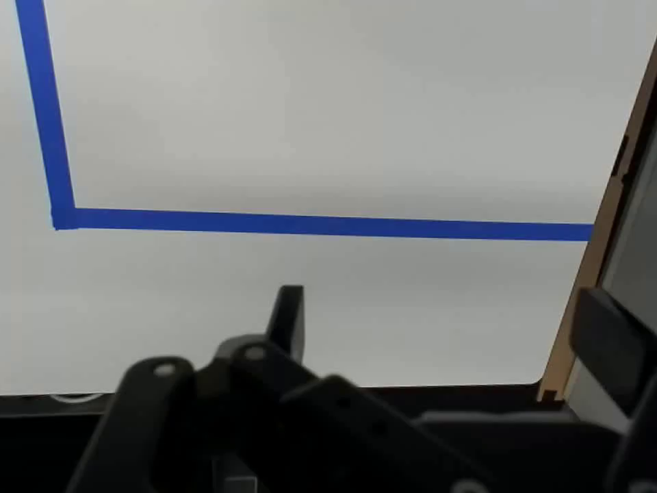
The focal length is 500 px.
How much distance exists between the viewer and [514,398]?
2.471 feet

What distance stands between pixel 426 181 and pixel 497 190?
8.7cm

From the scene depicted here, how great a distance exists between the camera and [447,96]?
527mm

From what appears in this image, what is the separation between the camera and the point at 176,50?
0.484 metres

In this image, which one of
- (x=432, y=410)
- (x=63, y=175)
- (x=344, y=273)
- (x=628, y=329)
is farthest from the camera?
(x=432, y=410)

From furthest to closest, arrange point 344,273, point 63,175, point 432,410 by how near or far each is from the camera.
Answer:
point 432,410
point 344,273
point 63,175

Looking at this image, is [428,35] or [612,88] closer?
[428,35]

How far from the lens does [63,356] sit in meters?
0.636

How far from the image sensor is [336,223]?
584 mm

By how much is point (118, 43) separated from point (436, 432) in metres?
0.497

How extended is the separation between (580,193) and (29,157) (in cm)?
61.0

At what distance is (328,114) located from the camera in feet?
1.721

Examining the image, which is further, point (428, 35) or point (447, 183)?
point (447, 183)

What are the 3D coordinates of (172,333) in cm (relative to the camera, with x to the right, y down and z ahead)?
(-19.4, 10.9, 63.4)

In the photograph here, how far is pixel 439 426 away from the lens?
0.309 feet

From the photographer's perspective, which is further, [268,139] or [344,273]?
[344,273]

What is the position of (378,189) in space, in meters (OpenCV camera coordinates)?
(0.057, -0.065, 0.569)

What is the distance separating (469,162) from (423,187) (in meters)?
0.058

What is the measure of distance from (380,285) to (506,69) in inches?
11.22

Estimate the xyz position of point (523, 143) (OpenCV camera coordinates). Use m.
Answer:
(0.220, -0.116, 0.559)

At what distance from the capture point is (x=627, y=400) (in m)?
0.129

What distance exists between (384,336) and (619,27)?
44.2 centimetres

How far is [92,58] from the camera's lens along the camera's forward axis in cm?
48.2
